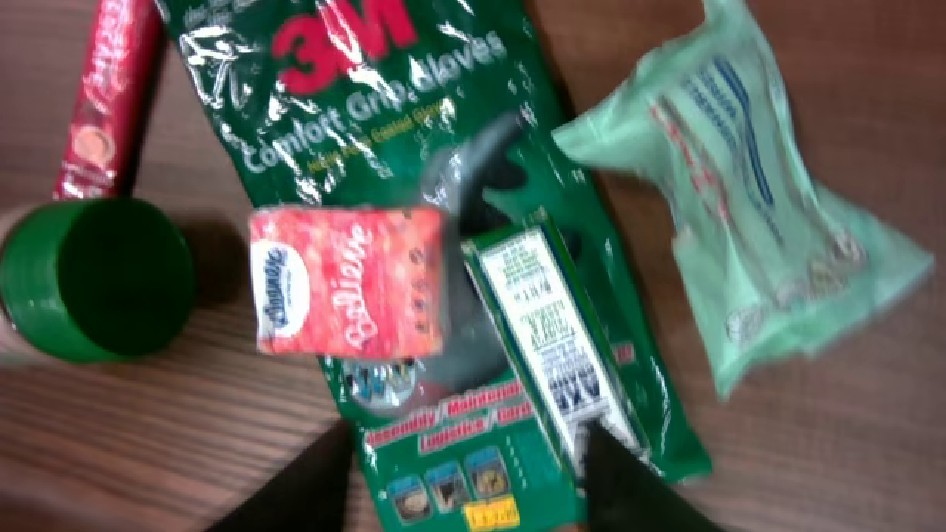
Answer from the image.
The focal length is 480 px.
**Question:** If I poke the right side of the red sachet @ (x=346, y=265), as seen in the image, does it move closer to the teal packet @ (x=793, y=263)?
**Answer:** No.

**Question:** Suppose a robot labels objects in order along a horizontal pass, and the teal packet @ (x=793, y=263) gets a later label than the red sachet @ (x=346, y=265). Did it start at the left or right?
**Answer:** Left.

